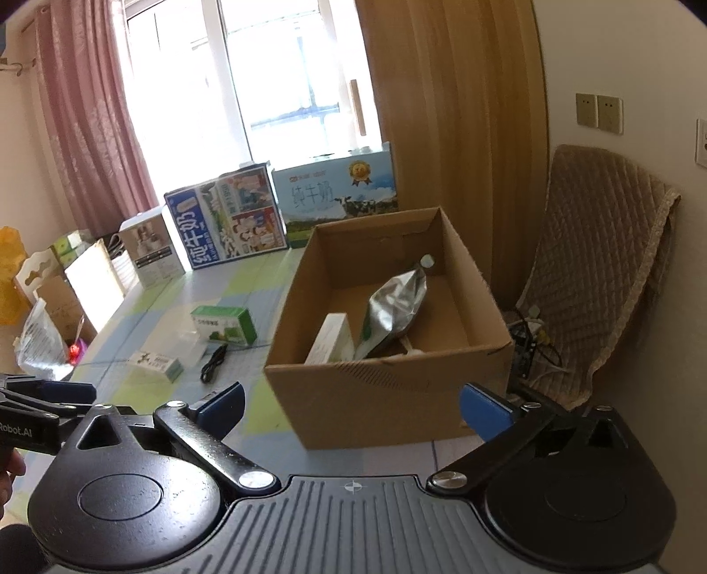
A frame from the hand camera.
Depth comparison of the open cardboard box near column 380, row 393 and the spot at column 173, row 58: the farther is the spot at column 173, row 58.
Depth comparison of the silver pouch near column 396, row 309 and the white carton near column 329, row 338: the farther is the silver pouch.
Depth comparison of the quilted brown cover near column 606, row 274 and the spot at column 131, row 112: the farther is the spot at column 131, row 112.
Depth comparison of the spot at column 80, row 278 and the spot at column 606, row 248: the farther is the spot at column 80, row 278.
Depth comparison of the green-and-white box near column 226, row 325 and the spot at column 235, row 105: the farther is the spot at column 235, row 105.
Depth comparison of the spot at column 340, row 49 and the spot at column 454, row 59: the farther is the spot at column 340, row 49.
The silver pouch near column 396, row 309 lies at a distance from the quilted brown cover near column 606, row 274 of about 0.504 meters.
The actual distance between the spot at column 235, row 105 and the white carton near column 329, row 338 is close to 1.665 meters.
